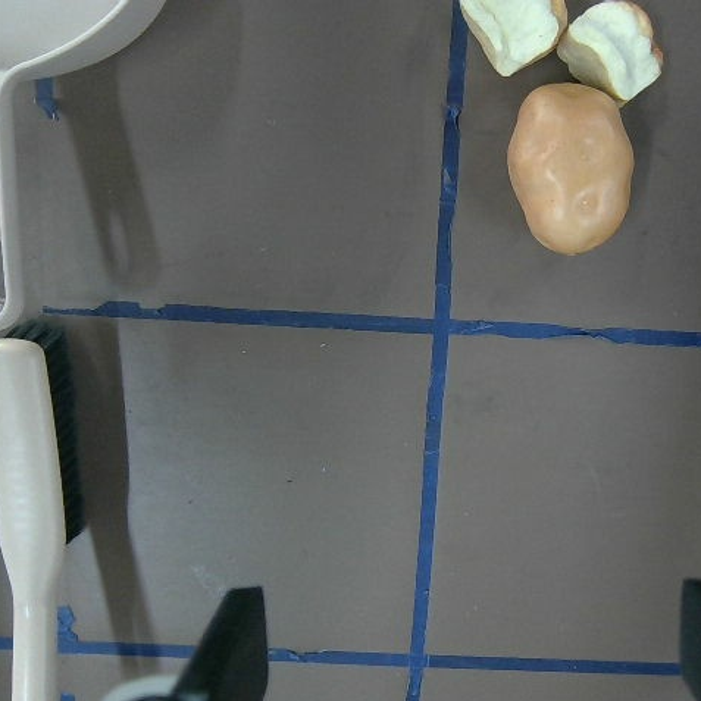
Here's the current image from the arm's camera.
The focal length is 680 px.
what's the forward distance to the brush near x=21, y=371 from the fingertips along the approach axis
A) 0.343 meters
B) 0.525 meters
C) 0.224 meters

C

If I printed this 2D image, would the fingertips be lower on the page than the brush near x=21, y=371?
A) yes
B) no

A

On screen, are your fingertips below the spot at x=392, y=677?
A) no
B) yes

A

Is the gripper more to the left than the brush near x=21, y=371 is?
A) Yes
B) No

B

